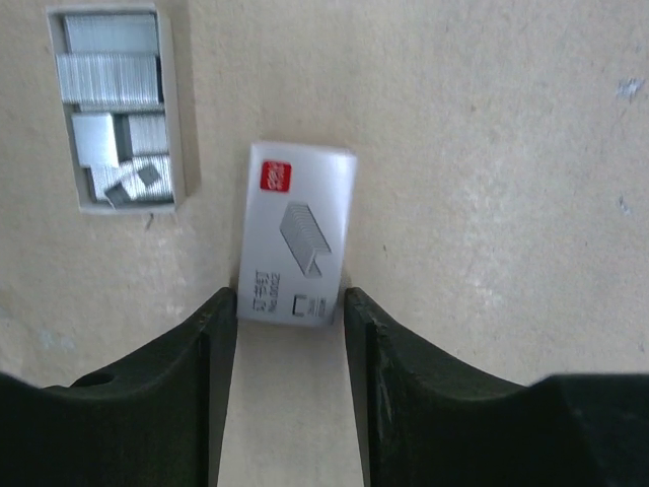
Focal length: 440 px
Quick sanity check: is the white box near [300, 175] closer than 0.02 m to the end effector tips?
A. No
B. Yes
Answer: A. No
